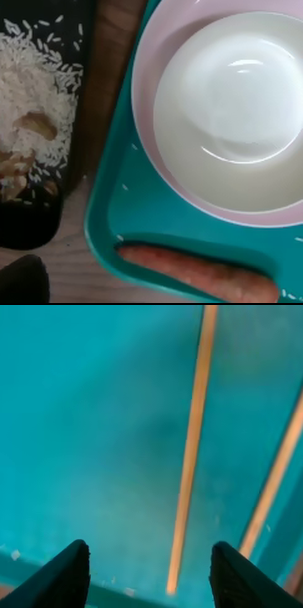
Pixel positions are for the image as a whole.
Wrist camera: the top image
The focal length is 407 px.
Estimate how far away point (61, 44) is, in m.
0.269
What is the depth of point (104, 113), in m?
0.282
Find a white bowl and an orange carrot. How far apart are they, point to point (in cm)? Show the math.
White bowl: at (253, 115), depth ~ 28.0 cm
Orange carrot: at (201, 274), depth ~ 29.4 cm
Difference across the image ~ 12.1 cm
Depth difference = 29.4 - 28.0 = 1.4 cm
Straight-line distance = sqrt(difference across the image**2 + depth difference**2) = sqrt(12.1**2 + 1.4**2) = 12.2 cm
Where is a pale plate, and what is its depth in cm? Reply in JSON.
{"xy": [179, 34], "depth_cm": 26.0}
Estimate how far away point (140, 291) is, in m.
0.319
